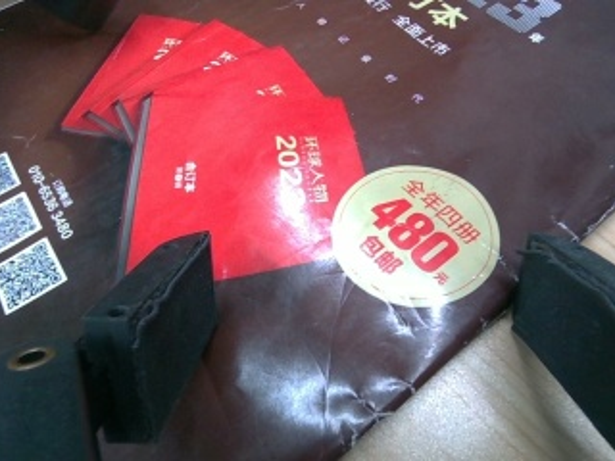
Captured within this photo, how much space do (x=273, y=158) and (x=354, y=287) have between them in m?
0.042

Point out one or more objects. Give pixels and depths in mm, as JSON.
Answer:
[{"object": "round gold sticker", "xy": [416, 237], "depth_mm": 98}]

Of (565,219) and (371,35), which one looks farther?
(371,35)

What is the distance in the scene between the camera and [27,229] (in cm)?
10.9

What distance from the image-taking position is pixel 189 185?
0.111 meters

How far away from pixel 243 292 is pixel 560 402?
0.248 ft

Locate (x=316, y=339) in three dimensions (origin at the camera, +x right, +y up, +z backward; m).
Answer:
(0.002, -0.023, -0.088)

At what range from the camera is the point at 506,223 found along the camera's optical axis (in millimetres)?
99

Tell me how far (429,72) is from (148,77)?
0.306 feet

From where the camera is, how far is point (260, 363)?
87 millimetres

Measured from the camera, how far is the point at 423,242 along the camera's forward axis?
10.0 centimetres

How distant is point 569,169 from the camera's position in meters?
0.114

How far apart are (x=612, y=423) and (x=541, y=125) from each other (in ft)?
0.292

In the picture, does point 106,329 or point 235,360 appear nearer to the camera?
point 106,329

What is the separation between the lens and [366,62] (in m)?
0.142

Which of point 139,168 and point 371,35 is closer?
point 139,168

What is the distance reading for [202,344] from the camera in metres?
0.084

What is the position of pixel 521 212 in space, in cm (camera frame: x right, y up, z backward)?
(5.5, 0.5, -10.4)
